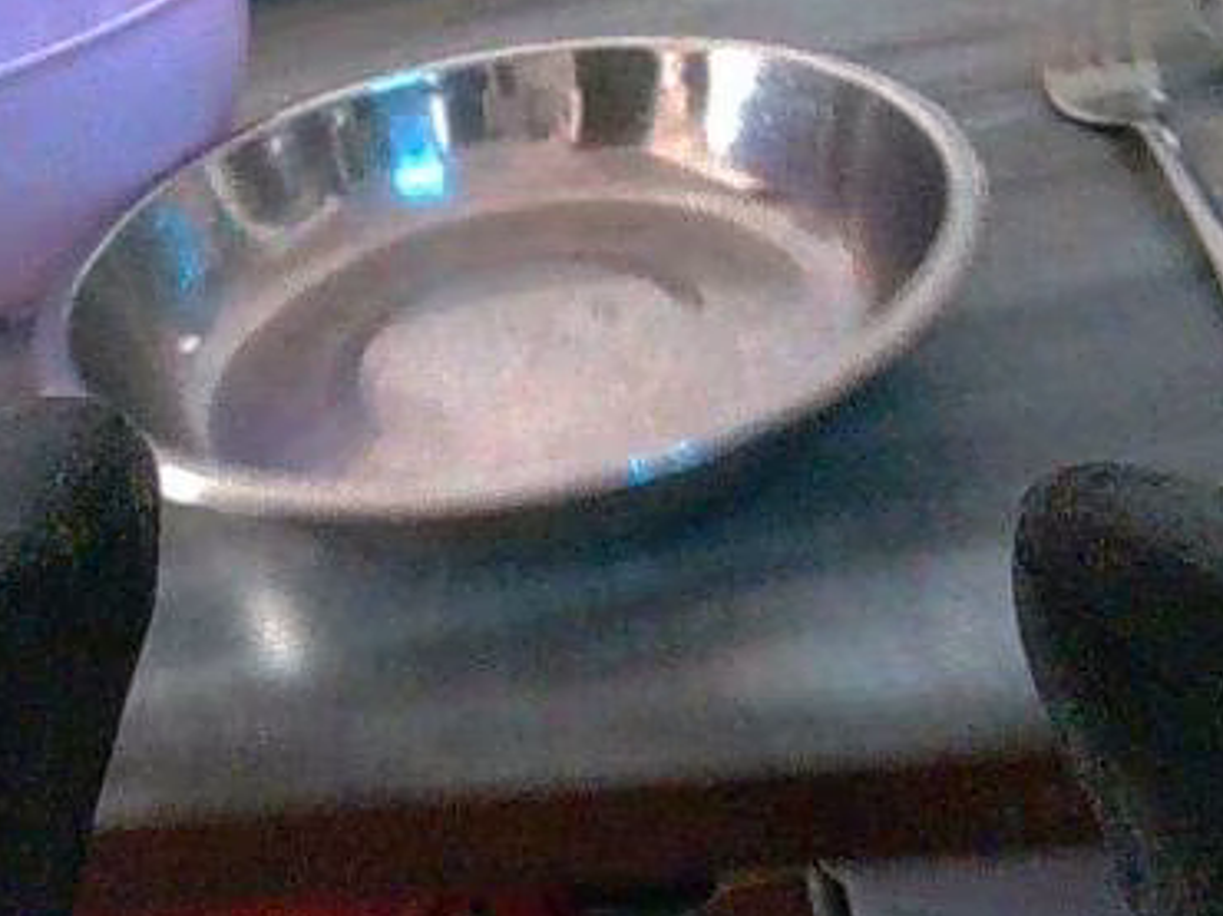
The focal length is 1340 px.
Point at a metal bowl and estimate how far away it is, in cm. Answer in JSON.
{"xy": [500, 282], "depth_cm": 23.9}
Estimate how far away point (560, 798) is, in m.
0.16
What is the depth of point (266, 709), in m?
0.18
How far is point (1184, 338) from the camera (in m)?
0.20
